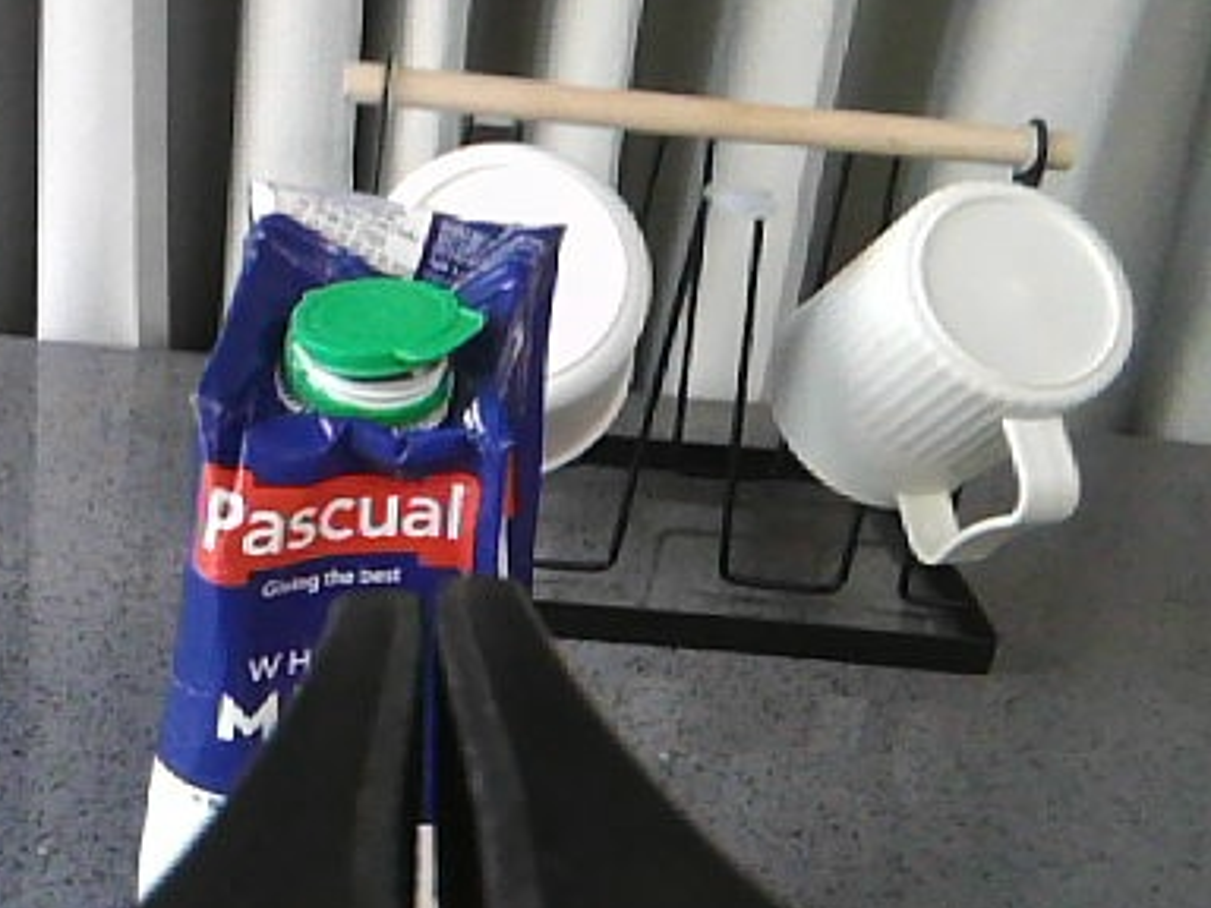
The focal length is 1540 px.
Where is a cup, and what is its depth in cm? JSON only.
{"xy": [938, 357], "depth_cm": 44.8}
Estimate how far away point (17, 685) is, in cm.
47.2
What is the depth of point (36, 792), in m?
0.430
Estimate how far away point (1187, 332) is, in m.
0.732
